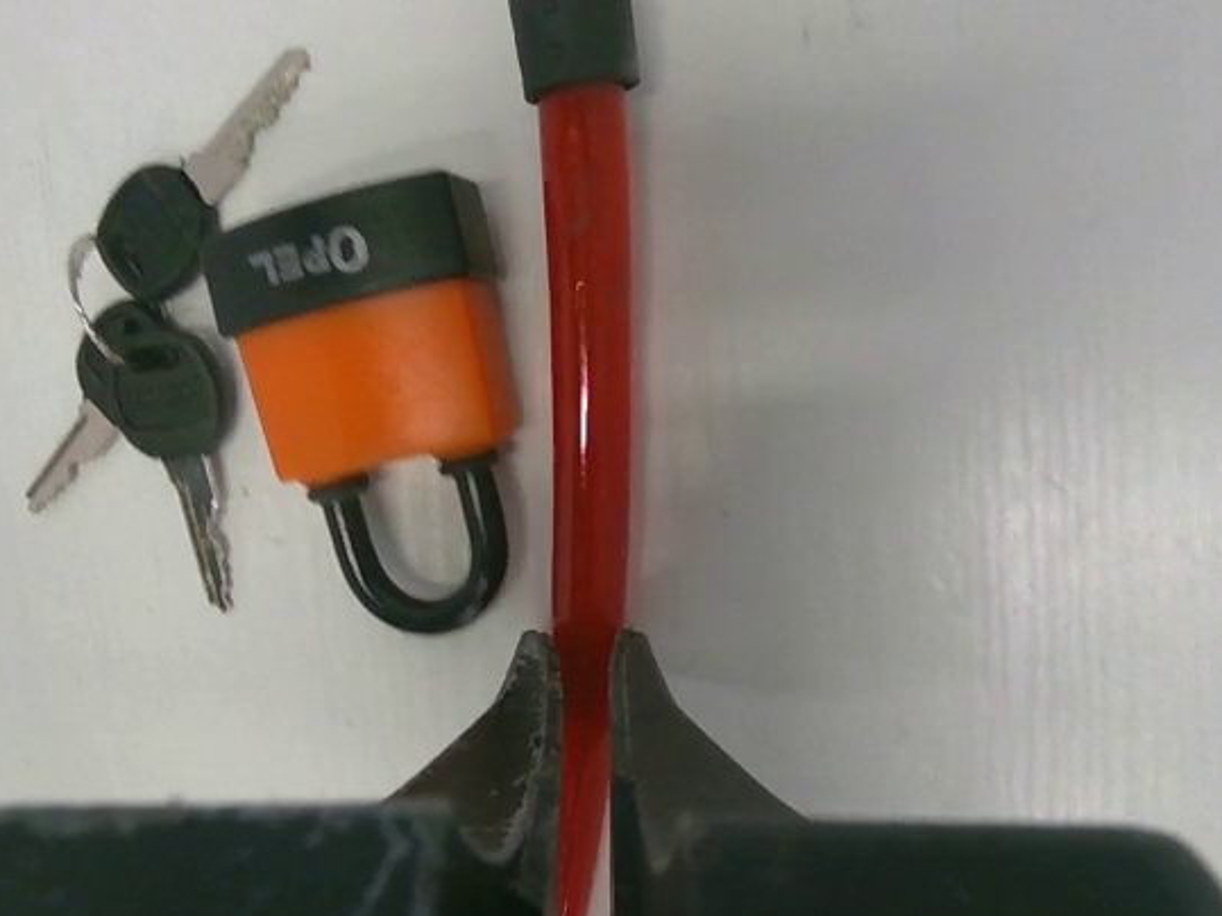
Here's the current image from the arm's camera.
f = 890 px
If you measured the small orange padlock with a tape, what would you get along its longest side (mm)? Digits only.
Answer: 71
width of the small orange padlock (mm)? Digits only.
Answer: 41
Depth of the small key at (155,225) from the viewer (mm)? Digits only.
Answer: 160
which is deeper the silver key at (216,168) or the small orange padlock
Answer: silver key
